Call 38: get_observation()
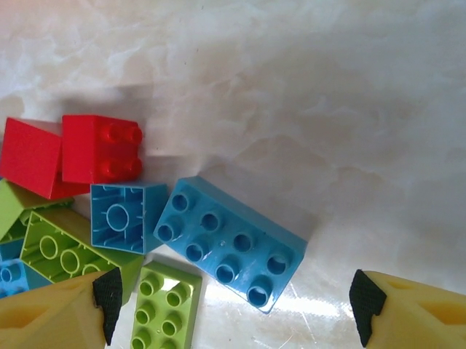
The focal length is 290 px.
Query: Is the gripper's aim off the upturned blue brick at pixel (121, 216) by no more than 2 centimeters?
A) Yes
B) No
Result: B)
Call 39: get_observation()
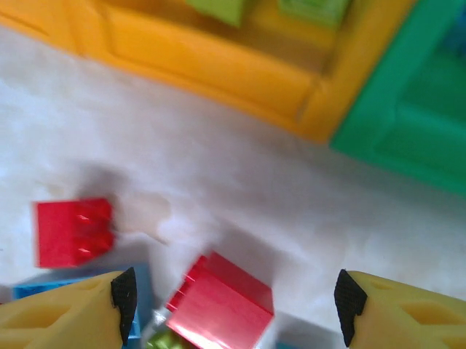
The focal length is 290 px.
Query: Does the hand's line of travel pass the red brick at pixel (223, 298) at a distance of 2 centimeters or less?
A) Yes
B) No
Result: B)
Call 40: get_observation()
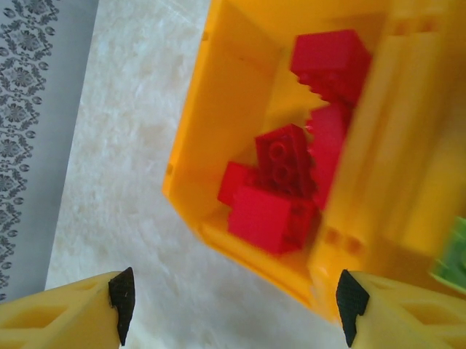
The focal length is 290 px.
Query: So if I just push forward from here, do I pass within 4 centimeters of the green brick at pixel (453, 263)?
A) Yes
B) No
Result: B)
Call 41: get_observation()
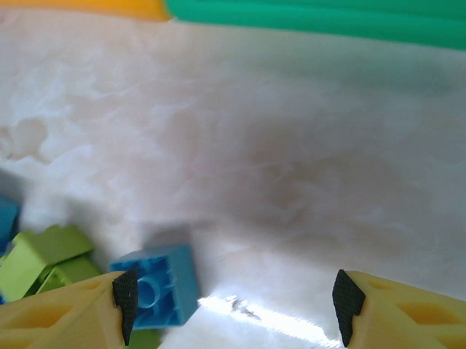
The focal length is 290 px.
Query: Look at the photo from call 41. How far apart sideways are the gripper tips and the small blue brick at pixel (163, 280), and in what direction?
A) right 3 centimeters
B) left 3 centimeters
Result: B)
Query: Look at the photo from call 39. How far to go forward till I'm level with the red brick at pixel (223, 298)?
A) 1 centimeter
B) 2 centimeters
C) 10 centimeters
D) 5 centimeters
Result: B)
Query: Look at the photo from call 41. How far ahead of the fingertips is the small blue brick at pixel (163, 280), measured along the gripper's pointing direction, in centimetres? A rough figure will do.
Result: 3 centimeters
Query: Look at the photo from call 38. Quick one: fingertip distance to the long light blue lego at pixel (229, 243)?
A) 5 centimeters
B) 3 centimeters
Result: B)
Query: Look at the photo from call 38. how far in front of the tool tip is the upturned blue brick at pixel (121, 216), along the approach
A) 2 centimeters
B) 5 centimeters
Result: B)
